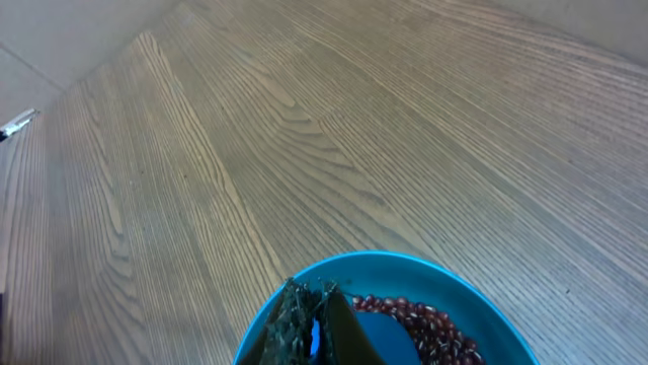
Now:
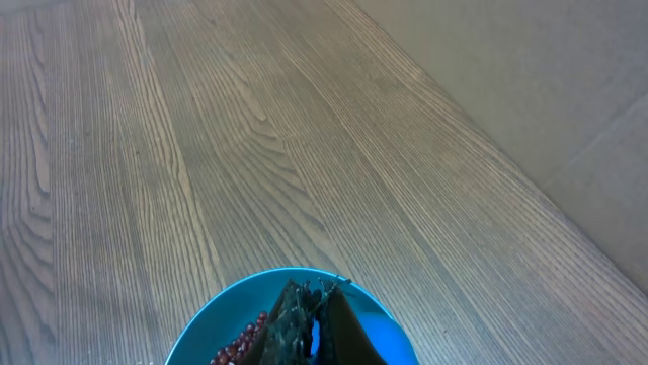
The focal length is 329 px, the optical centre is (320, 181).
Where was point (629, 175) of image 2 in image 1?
out of view
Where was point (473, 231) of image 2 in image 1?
[574, 156]
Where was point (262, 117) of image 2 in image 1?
[291, 103]
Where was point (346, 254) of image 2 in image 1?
[416, 224]
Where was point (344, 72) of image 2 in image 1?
[366, 26]
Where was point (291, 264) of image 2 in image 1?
[353, 249]
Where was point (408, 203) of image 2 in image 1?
[477, 145]
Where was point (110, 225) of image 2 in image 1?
[176, 251]
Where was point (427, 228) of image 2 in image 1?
[510, 169]
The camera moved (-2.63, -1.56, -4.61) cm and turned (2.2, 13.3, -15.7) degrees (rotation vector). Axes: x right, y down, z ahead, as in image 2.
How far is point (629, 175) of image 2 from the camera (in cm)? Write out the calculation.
In image 1: out of view, so can't triangulate
Estimated depth ≈ 30.0 cm
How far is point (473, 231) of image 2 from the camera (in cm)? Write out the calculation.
In image 1: (574, 156)
Lens distortion: small
Without the rotation = (574, 156) rotated by (-2.2, -13.3, 15.7) degrees = (466, 222)
Disparity in y = 222 − 231 = -9 px, too small to triangulate
Estimated depth ≈ 36.2 cm
